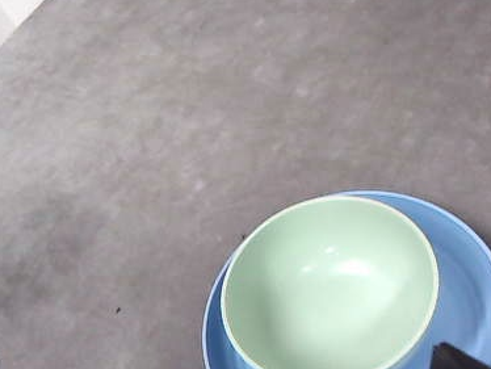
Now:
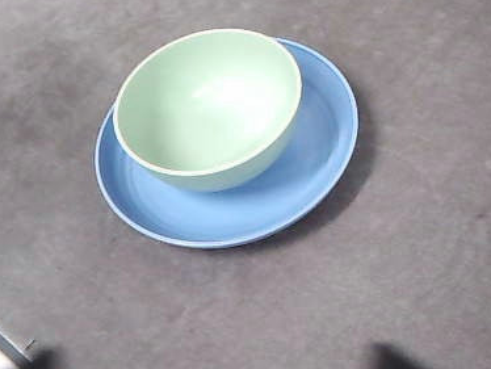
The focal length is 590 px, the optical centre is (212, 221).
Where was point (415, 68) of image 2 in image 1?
[393, 172]
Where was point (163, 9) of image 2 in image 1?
[150, 150]
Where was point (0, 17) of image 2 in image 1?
[6, 182]
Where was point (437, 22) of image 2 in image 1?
[407, 122]
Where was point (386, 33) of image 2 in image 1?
[360, 141]
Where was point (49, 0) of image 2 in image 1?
[47, 158]
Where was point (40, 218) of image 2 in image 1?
out of view
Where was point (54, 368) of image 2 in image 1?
on the gripper
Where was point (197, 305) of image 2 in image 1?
out of view
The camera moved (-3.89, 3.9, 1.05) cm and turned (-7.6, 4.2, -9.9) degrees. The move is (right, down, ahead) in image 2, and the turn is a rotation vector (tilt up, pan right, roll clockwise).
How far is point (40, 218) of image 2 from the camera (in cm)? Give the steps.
In image 1: out of view, so can't triangulate
Depth: about 46.5 cm
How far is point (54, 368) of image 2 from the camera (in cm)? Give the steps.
In image 1: it moves with the camera, so can't triangulate
Depth: about 11.0 cm
